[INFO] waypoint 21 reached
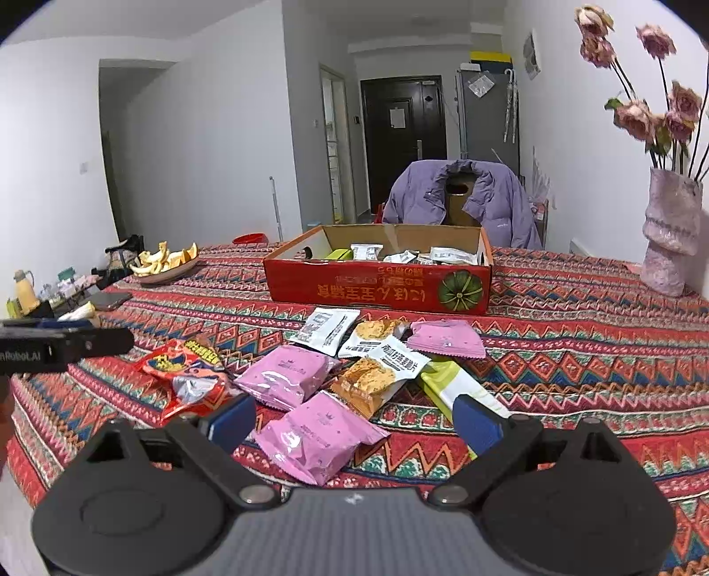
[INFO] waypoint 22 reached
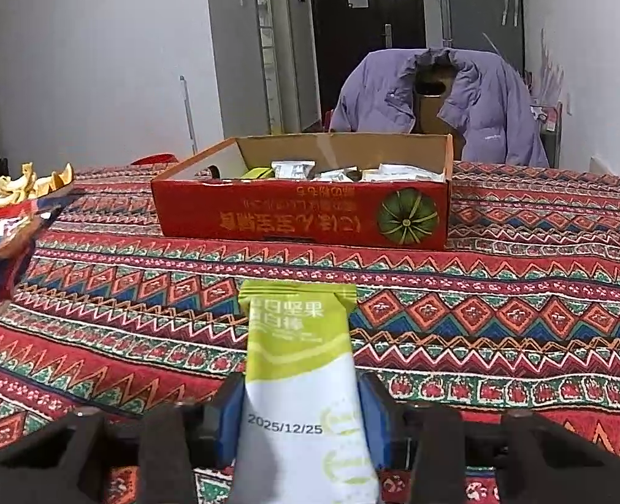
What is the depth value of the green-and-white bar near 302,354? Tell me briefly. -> Estimated at 14 centimetres.
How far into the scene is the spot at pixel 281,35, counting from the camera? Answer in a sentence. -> The camera is 394 centimetres from the spot at pixel 281,35.
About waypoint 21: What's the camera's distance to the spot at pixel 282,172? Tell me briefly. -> Looks like 273 centimetres.
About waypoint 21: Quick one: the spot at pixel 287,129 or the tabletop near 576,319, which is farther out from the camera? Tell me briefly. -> The spot at pixel 287,129.
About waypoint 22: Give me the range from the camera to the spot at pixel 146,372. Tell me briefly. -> Looks like 30 centimetres.
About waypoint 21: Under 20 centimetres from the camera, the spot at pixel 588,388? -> No.
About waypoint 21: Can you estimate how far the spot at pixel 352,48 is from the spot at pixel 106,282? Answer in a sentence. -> It's about 418 centimetres.
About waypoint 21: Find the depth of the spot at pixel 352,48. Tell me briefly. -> Around 342 centimetres.
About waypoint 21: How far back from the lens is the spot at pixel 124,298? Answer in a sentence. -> I'd estimate 59 centimetres.
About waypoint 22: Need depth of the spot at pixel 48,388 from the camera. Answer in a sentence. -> I'd say 29 centimetres.
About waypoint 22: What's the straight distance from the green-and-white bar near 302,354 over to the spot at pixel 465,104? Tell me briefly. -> Estimated: 121 centimetres.
